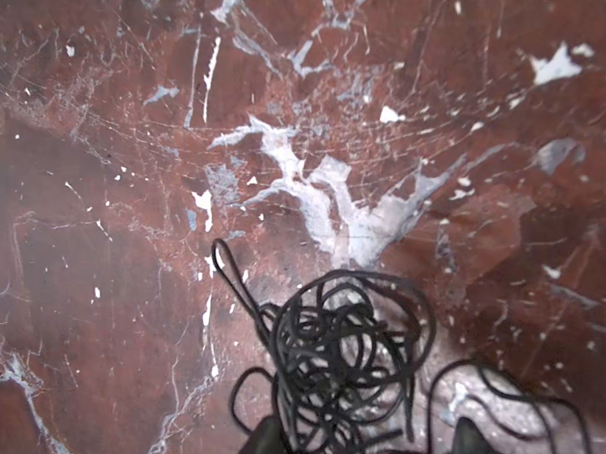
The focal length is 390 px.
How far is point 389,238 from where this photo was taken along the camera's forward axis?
132mm

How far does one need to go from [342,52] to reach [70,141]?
157 mm

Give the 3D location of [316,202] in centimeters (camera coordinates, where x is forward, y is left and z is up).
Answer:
(14.5, -0.6, 0.9)

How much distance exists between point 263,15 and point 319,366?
123 mm

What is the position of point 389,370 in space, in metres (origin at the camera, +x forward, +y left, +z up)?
(0.136, -0.031, -0.047)

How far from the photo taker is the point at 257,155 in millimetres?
157

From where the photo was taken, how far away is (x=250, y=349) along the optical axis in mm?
171

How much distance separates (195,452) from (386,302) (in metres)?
0.123

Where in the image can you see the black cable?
[342, 359]

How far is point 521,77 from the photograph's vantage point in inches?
4.07

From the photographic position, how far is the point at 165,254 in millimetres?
192

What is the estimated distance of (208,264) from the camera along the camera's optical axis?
178 mm

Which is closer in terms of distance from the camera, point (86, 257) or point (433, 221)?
point (433, 221)

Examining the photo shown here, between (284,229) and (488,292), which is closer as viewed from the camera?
(488,292)

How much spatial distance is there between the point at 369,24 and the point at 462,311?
0.308 feet

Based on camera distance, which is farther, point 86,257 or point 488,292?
point 86,257

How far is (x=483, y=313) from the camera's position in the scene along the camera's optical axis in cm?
11.8

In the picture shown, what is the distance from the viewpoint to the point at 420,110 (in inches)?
4.75
